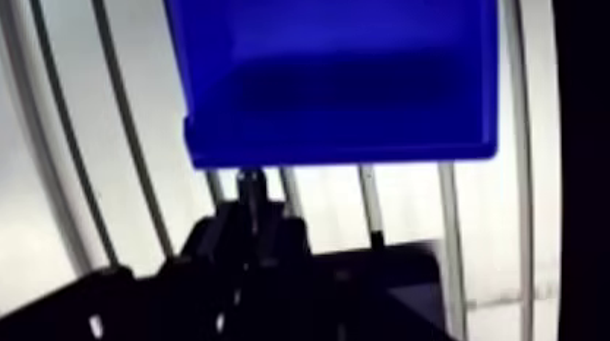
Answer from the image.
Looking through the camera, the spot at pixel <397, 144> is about 10.6 in away.
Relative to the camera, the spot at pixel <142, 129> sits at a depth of 14.1 in.
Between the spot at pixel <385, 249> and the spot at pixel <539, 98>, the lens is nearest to the spot at pixel <539, 98>.
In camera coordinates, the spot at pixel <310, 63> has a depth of 12.7 in.
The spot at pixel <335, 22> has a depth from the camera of 12.3 in.
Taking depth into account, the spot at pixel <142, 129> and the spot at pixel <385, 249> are 7.1 in apart.
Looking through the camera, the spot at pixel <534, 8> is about 11.5 in away.
